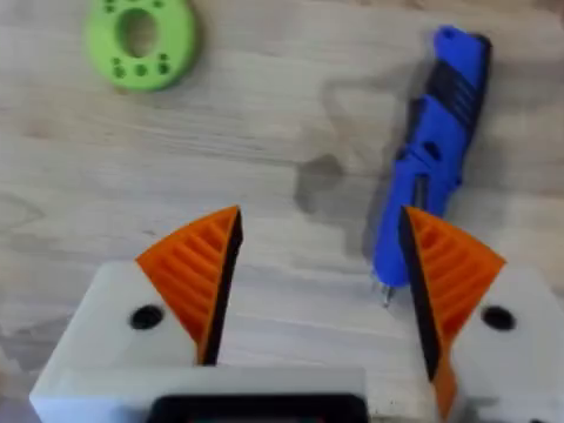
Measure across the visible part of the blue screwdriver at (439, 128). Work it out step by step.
Real size ≈ 20.0 cm
Edges: (394, 288), (467, 32)
Size in pixels = √((467 - 394)² + (288 - 32)²) = 266 px
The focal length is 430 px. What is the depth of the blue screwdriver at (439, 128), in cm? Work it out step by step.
Distance = focal length · real size / size in pixels = 430 · 20.0 / 266 = 32.3 cm
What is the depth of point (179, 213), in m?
0.391
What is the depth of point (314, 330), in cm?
40.1
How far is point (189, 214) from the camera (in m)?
0.390
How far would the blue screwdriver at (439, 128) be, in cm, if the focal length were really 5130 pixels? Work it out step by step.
Distance = focal length · real size / size in pixels = 5130 · 20.0 / 266 = 385.7 cm
